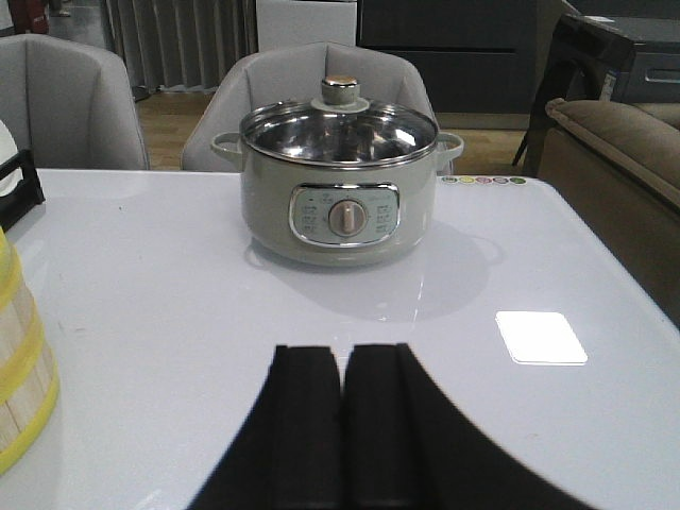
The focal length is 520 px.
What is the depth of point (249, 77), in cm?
95.1
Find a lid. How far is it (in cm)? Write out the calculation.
Location: (341, 130)
Edge pixels: (241, 122), (434, 122)
Size in pixels = 434 - 241 = 193 px
Real size ≈ 23.4 cm
Depth = focal length × real size / size in pixels = 520 × 23.4 / 193 = 63.0 cm
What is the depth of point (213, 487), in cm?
7.4
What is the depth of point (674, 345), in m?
0.524
